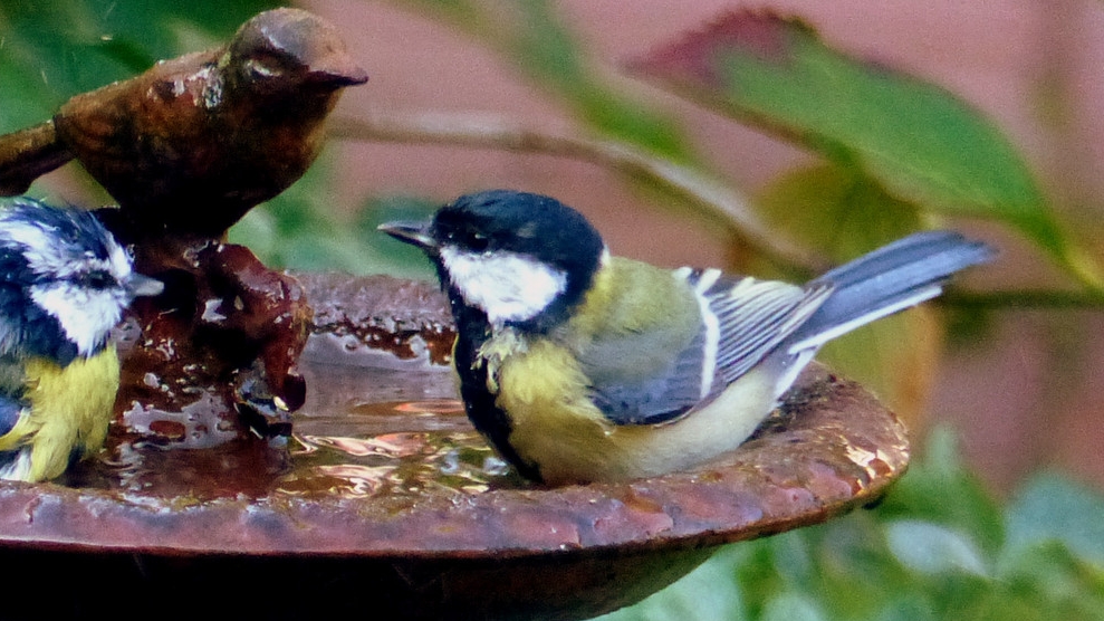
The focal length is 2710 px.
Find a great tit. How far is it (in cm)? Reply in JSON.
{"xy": [636, 335], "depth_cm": 59.1}
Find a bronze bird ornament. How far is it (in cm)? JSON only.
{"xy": [193, 127], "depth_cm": 55.9}
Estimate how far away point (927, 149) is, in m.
0.694
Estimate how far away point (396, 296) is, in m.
0.661
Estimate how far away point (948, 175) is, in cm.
69.0
